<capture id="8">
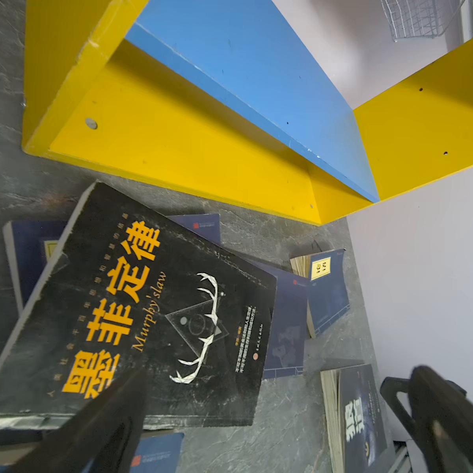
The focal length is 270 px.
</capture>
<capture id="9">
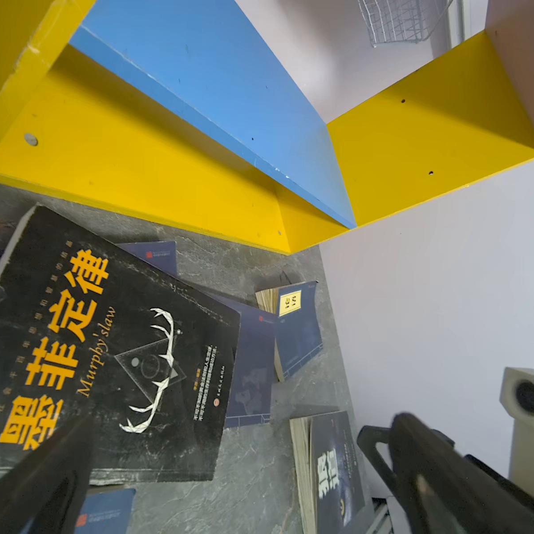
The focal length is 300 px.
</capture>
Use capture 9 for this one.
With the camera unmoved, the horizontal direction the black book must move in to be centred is right.
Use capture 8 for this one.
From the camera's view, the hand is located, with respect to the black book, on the right.
